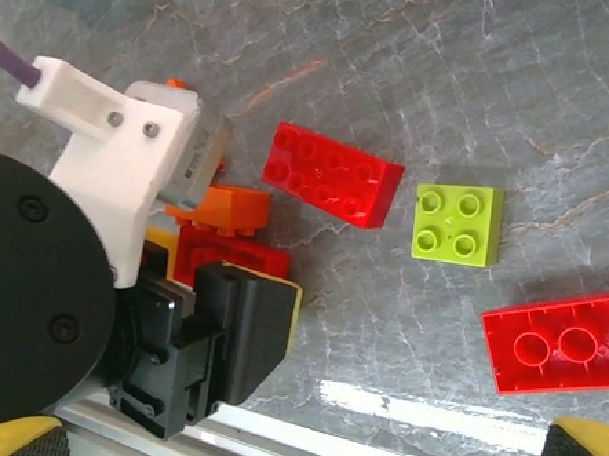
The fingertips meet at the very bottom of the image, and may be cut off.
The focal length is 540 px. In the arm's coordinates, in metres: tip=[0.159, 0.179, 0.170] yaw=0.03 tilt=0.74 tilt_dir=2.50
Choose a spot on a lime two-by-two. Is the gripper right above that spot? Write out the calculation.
Lime two-by-two: at (458, 223)
Going straight down, the gripper lands at: (514, 325)
Offset right in the picture ≈ -0.022 m
Offset up in the picture ≈ 0.039 m
Picture right, in the arm's axes = (cos(yaw), sin(yaw)) = (cos(0.03), sin(0.03)) = (1.000, 0.030)
Picture up, in the arm's axes = (-sin(yaw), cos(yaw)) = (-0.030, 1.000)
Move = offset right × picture right + offset up × picture up = -0.022 × (1.000, 0.030) + 0.039 × (-0.030, 1.000) = (-0.023, 0.038) m
Target = tip + move = (0.159, 0.179) + (-0.023, 0.038) = (0.136, 0.217) m
Length of the move = √((-0.023)² + 0.038²) = 0.044 m
Lined up (within 0.02 m)? 0.044 ≥ 0.02, so no
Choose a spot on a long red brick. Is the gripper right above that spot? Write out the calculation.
Long red brick: at (334, 174)
Going straight down, the gripper lands at: (514, 325)
Offset right in the picture ≈ -0.079 m
Offset up in the picture ≈ 0.061 m
Picture right, in the arm's axes = (cos(yaw), sin(yaw)) = (cos(0.03), sin(0.03)) = (1.000, 0.030)
Picture up, in the arm's axes = (-sin(yaw), cos(yaw)) = (-0.030, 1.000)
Move = offset right × picture right + offset up × picture up = -0.079 × (1.000, 0.030) + 0.061 × (-0.030, 1.000) = (-0.081, 0.059) m
Target = tip + move = (0.159, 0.179) + (-0.081, 0.059) = (0.078, 0.238) m
Length of the move = √((-0.081)² + 0.059²) = 0.100 m
Lined up (within 0.02 m)? 0.100 ≥ 0.02, so no
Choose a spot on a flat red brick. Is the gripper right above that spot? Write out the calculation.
Flat red brick: at (558, 345)
Going straight down, the gripper lands at: (514, 325)
Offset right in the picture ≈ 0.016 m
Offset up in the picture ≈ -0.006 m
Picture right, in the arm's axes = (cos(yaw), sin(yaw)) = (cos(0.03), sin(0.03)) = (1.000, 0.030)
Picture up, in the arm's axes = (-sin(yaw), cos(yaw)) = (-0.030, 1.000)
Move = offset right × picture right + offset up × picture up = 0.016 × (1.000, 0.030) + (-0.006) × (-0.030, 1.000) = (0.016, -0.006) m
Target = tip + move = (0.159, 0.179) + (0.016, -0.006) = (0.175, 0.173) m
Length of the move = √(0.016² + (-0.006)²) = 0.017 m
Lined up (within 0.02 m)? 0.017 < 0.02, so yes
